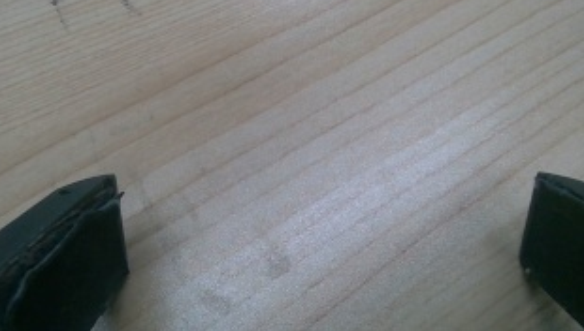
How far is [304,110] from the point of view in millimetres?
117

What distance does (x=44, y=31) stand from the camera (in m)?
0.128

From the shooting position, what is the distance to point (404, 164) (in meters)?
0.109

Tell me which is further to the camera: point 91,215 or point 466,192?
point 466,192

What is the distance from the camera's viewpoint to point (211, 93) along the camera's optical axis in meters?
0.118

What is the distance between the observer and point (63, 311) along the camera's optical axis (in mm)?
65

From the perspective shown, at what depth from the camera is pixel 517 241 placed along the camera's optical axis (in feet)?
0.331

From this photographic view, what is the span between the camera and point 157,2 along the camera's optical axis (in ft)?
0.440

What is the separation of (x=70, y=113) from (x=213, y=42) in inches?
1.86

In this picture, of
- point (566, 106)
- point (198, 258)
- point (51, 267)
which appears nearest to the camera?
point (51, 267)

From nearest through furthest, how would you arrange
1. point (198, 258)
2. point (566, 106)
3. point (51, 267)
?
point (51, 267), point (198, 258), point (566, 106)

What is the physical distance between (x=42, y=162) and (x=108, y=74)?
32 mm

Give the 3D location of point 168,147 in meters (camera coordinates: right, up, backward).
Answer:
(-0.034, 0.005, -0.110)

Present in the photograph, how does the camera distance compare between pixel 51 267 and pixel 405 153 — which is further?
pixel 405 153

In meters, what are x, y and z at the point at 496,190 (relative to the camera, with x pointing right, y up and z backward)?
(0.053, -0.007, -0.107)

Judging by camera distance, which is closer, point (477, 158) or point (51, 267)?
point (51, 267)

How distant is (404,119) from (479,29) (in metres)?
0.044

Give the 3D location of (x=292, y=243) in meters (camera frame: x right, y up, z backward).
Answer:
(0.000, -0.019, -0.099)

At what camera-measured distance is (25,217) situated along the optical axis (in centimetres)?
6.7

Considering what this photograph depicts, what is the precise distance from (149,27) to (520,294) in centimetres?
12.8

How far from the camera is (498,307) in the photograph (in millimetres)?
94

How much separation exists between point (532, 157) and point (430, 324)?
0.178ft
